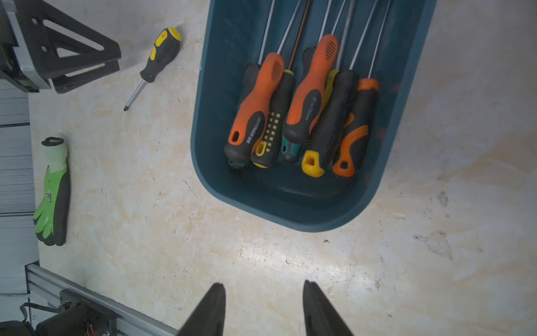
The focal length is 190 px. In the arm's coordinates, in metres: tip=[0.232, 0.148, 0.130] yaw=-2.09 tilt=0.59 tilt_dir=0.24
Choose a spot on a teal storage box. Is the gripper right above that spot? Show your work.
Teal storage box: pixel (290, 209)
Going straight down, the gripper lands at: (312, 222)
Error right in the picture ≈ -0.011 m
Error up in the picture ≈ 0.020 m
Picture right, in the arm's axes = (cos(yaw), sin(yaw)) = (cos(-2.09), sin(-2.09)) = (-0.496, -0.868)
Picture up, in the arm's axes = (-sin(yaw), cos(yaw)) = (0.868, -0.496)
Move = error right * picture right + error up * picture up = -0.011 * (-0.496, -0.868) + 0.020 * (0.868, -0.496) = (0.023, 0.000) m
New position = tip + move = (0.232, 0.148) + (0.023, 0.000) = (0.255, 0.148) m
Length of the move = sqrt(0.023^2 + 0.000^2) = 0.023 m
Lined up (within 0.02 m)? 0.023 >= 0.02, so no
